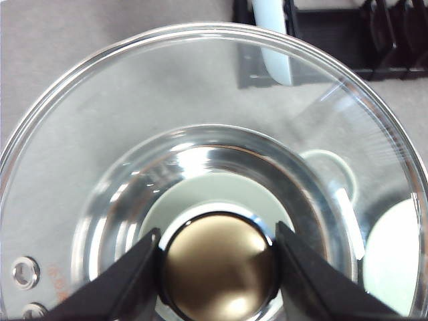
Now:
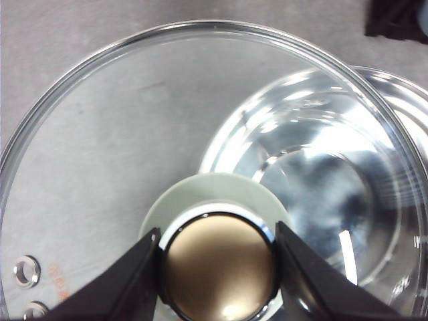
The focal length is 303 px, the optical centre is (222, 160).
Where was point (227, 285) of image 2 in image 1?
moved
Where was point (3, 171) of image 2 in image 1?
moved
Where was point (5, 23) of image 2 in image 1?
out of view
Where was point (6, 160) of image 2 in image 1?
moved
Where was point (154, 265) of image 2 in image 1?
on the gripper
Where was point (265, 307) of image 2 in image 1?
moved
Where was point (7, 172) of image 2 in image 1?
moved
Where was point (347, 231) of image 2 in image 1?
hidden
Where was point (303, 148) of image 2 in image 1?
hidden
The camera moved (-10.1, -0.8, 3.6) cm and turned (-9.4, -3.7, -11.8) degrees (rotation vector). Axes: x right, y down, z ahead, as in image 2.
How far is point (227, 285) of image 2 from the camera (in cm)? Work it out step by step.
In image 1: it moved, so can't triangulate
Estimated depth ≈ 9.9 cm
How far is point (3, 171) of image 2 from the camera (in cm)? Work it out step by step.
In image 1: it moved, so can't triangulate
Estimated depth ≈ 16.9 cm
